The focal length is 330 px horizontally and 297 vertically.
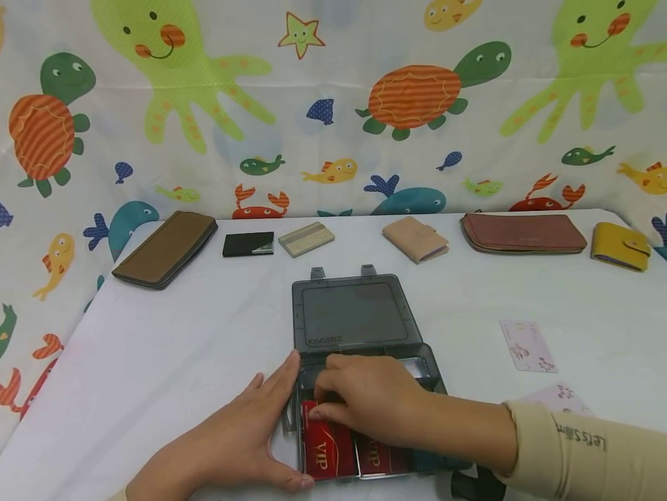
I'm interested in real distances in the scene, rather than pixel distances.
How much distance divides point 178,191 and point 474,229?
1.927 ft

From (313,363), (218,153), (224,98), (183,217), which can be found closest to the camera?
(313,363)

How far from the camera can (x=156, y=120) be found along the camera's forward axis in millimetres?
521

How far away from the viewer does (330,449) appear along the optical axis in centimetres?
36.9

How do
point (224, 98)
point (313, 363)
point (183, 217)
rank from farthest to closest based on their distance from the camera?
point (183, 217) > point (224, 98) > point (313, 363)

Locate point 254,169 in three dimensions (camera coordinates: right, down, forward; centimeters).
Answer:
(-15.2, -17.3, 61.8)

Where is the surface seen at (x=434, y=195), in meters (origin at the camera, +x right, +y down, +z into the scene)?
(0.211, -0.128, 0.701)

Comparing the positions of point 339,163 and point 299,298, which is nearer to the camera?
point 299,298

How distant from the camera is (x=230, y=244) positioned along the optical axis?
2.042ft

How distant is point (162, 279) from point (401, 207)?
506 millimetres

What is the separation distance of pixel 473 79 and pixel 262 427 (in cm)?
60.9

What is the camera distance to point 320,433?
1.230 feet

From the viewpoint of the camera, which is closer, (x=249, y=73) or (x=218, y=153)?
(x=249, y=73)

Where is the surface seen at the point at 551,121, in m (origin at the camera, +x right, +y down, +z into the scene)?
(0.374, -0.247, 0.588)

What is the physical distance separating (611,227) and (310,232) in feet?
1.853

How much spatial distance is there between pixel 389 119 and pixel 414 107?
0.044 meters

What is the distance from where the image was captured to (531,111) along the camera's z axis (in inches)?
22.44

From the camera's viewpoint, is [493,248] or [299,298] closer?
[299,298]

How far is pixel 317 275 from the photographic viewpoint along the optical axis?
22.57 inches

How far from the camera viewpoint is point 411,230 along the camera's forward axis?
0.640 metres

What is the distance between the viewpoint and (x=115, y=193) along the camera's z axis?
0.598 metres

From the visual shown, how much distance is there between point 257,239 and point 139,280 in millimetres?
223

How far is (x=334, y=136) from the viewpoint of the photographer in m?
0.577
